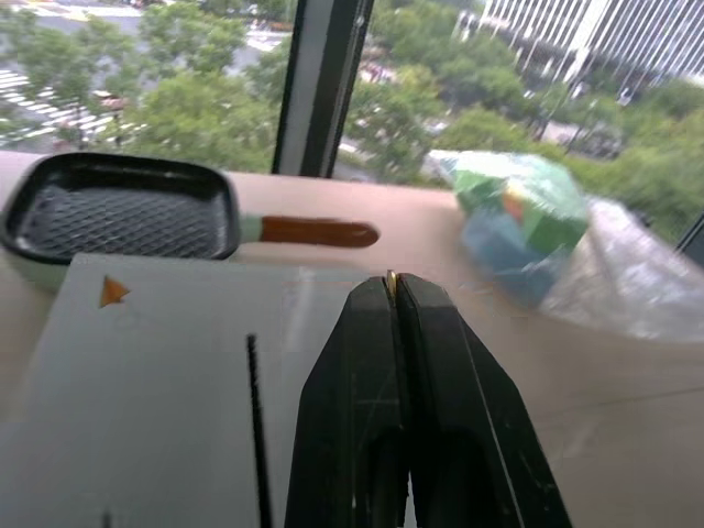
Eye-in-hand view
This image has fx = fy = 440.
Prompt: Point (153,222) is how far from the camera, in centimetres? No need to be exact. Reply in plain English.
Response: In this image, the depth of point (153,222) is roughly 35 centimetres.

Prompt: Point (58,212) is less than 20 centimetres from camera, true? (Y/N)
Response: N

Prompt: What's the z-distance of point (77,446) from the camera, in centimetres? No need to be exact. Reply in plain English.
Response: Point (77,446) has a depth from the camera of 10 centimetres.

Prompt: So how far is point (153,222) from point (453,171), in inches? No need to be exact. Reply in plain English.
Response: The distance separating point (153,222) and point (453,171) is roughly 15 inches.

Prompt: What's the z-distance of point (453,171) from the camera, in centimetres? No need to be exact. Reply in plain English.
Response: Point (453,171) appears at a camera distance of 57 centimetres.

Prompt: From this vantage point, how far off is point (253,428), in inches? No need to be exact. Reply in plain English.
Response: Point (253,428) has a depth from the camera of 5 inches.

